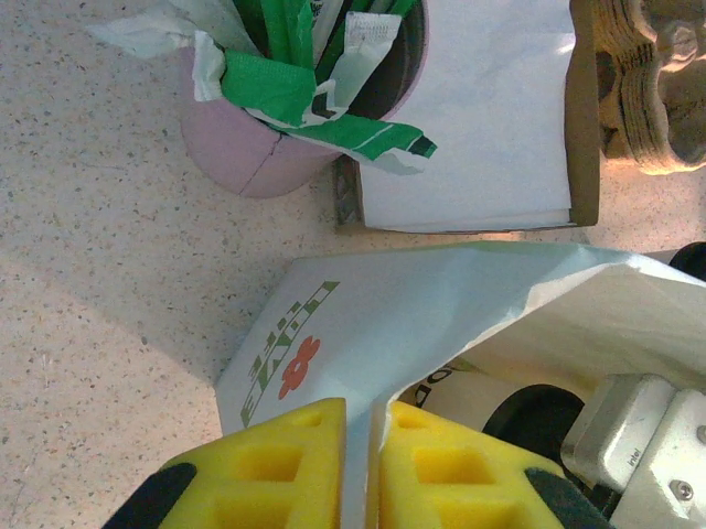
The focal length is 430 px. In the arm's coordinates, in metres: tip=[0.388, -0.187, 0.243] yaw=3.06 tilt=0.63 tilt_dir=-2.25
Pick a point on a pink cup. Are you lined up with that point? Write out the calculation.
Pink cup: at (254, 160)
Where the gripper would land if lowered straight down: (306, 378)
Offset right in the image ≈ -0.006 m
Offset up in the image ≈ 0.088 m
Image right, in the arm's axes = (cos(yaw), sin(yaw)) = (cos(3.06), sin(3.06)) = (-0.997, 0.082)
Image up, in the arm's axes = (-sin(yaw), cos(yaw)) = (-0.082, -0.997)
Move = offset right · image right + offset up · image up = -0.006 · (-0.997, 0.082) + 0.088 · (-0.082, -0.997) = (-0.001, -0.088) m
New position = tip + move = (0.388, -0.187) + (-0.001, -0.088) = (0.387, -0.275) m
Length of the move = √((-0.001)² + (-0.088)²) = 0.088 m
Lined up (within 0.02 m)? 0.088 ≥ 0.02, so no
